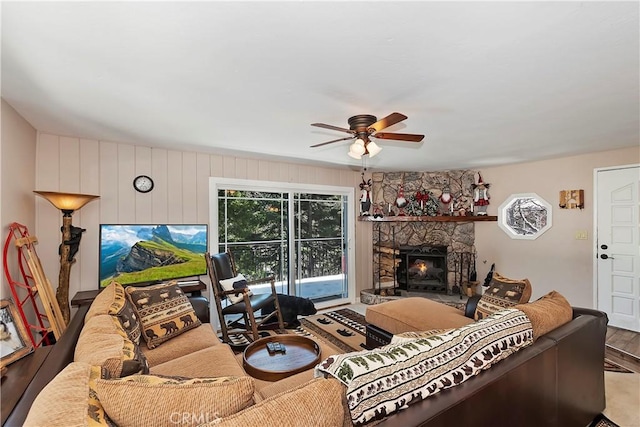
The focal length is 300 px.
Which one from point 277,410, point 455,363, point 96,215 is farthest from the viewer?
point 96,215

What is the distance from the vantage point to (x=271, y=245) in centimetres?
459

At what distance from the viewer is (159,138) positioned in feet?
10.5

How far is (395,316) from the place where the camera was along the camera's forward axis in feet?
9.34

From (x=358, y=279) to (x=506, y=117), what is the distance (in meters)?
3.52

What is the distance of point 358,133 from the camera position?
2.39 metres

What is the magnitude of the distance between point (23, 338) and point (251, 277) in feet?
9.04

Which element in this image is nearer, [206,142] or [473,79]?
[473,79]

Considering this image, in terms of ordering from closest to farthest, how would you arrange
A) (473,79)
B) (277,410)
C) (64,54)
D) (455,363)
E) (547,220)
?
(277,410), (455,363), (64,54), (473,79), (547,220)

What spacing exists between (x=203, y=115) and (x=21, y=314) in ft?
6.15

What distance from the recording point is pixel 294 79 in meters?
1.88

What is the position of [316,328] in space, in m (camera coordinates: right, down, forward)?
(-0.05, 1.52, 3.99)

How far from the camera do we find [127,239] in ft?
11.3

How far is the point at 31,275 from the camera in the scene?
8.64ft

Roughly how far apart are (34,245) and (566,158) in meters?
6.42

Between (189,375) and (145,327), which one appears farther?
(145,327)

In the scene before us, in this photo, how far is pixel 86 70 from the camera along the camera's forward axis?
175cm

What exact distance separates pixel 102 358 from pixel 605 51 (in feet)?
9.24

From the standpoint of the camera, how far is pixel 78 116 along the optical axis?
99.8 inches

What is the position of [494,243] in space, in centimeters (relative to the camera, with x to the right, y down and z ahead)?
(292, 50, 507)

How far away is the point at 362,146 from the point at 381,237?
3.36 m

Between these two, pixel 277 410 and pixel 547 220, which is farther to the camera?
pixel 547 220

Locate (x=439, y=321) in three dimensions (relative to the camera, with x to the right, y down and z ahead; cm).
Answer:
(106, 96, 269)
